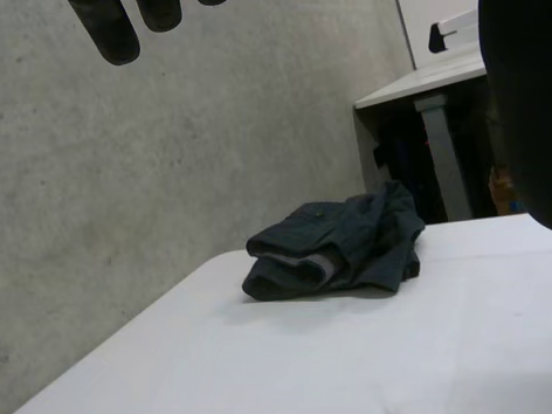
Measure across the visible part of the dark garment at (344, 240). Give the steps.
Real size ≈ 25.5 cm
Endpoints: (246, 247), (418, 235)
Size in the image = √((418 − 246)² + (247 − 235)²) = 172 px
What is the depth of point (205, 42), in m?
1.071
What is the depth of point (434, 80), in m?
1.651
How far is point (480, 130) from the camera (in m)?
2.102
